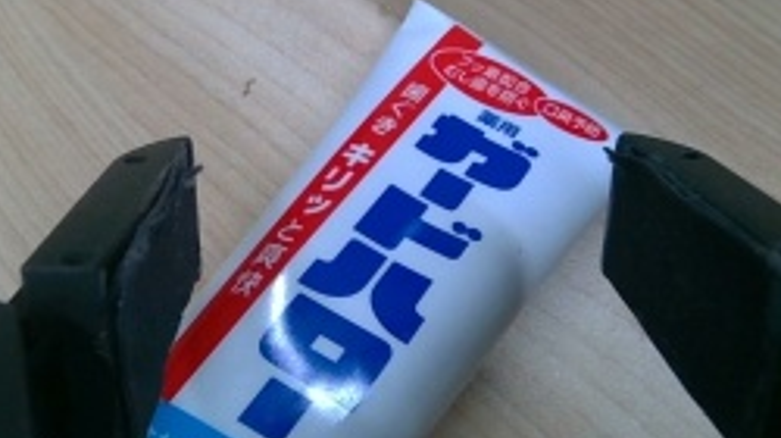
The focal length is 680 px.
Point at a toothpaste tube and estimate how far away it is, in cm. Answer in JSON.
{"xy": [345, 323], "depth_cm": 10.7}
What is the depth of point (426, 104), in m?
0.131
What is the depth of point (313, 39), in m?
0.161
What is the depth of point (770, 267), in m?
0.066
